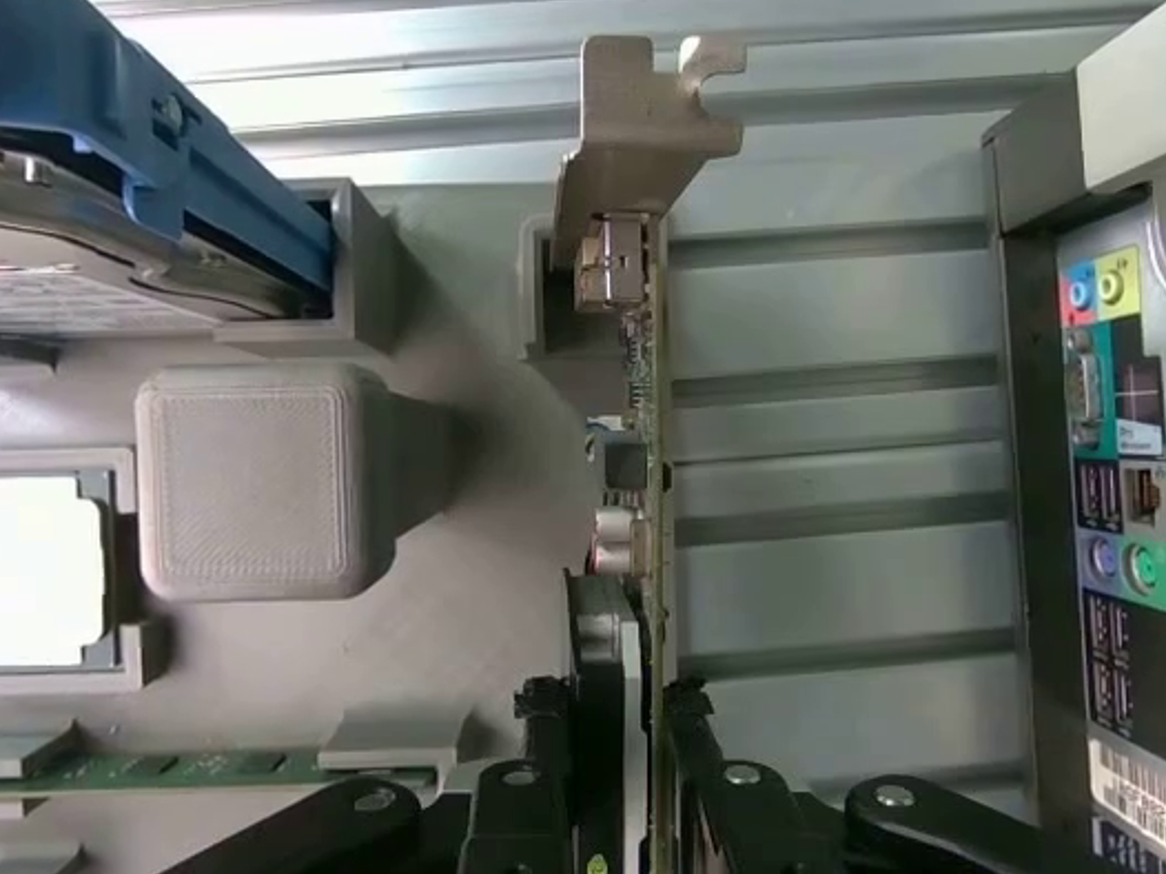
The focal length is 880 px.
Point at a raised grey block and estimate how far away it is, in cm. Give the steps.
Pixel: (253, 480)
Edges: (296, 365), (302, 600)
Span in pixels = √((302 − 296)² + (600 − 365)²) = 235 px
Real span ≈ 2.8 cm
Distance = focal length × real span / span in pixels = 880 × 2.8 / 235 = 10.5 cm
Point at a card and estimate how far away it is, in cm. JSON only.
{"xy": [626, 458], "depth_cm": 15.9}
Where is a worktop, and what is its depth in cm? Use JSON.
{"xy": [830, 435], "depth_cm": 25.1}
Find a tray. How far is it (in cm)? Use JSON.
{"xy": [475, 546], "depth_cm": 24.6}
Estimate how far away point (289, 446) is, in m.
0.104
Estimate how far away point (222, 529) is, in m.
0.104
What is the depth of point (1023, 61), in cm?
25.0
